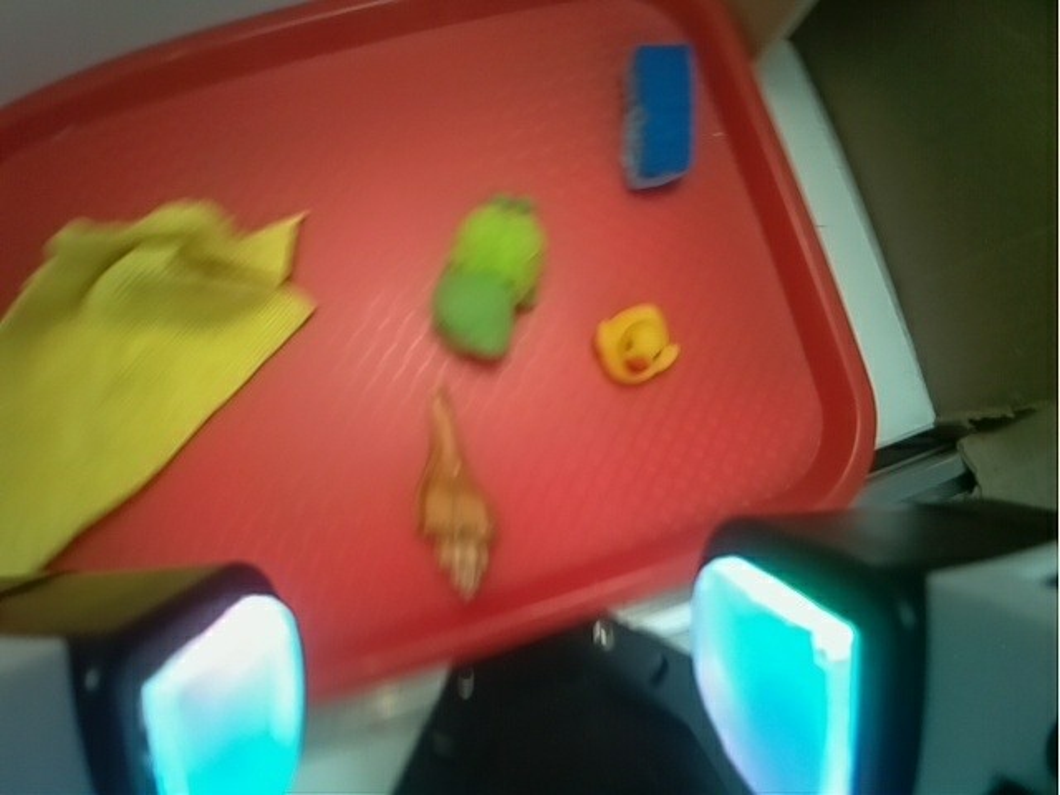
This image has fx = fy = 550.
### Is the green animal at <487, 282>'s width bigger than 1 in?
yes

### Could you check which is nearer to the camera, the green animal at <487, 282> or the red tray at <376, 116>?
green animal

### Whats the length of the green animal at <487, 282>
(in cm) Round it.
7

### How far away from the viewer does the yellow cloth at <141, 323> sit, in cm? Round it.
23

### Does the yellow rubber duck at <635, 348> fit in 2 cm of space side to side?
no

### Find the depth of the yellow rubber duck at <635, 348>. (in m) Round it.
0.23

